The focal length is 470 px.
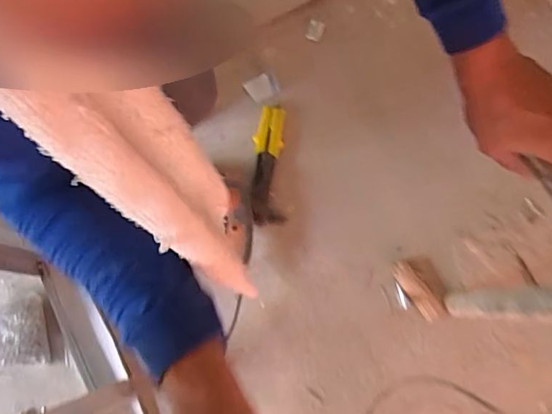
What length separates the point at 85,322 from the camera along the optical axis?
91.9 cm

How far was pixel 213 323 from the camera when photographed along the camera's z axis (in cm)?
35.9

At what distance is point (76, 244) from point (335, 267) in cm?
62.6

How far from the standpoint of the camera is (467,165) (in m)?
0.965

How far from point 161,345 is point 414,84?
2.784ft

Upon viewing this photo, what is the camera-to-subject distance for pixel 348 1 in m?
0.993

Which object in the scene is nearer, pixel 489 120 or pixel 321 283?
pixel 489 120

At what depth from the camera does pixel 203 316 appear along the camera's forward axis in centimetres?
35.8

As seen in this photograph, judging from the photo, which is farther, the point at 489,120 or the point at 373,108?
the point at 373,108

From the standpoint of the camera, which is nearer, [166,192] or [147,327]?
[166,192]

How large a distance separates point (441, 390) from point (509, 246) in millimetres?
306

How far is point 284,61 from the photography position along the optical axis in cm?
101.5

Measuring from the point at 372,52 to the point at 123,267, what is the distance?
818mm

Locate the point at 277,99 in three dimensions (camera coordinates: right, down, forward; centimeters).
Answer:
(0.3, -22.8, 100.0)

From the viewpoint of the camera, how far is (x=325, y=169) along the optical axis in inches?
38.05

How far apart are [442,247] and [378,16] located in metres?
0.503

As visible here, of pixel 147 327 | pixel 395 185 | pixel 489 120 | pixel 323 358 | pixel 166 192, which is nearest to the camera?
pixel 166 192

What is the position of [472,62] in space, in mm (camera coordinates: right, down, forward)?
(182, -134, 437)

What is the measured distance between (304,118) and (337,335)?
1.441 ft

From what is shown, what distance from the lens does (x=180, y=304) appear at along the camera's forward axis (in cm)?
35.4

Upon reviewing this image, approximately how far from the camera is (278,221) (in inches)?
36.71

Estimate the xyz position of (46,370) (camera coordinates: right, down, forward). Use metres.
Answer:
(-0.429, 0.305, 0.885)

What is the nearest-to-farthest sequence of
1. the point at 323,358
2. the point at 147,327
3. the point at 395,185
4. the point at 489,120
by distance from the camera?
the point at 147,327
the point at 489,120
the point at 323,358
the point at 395,185
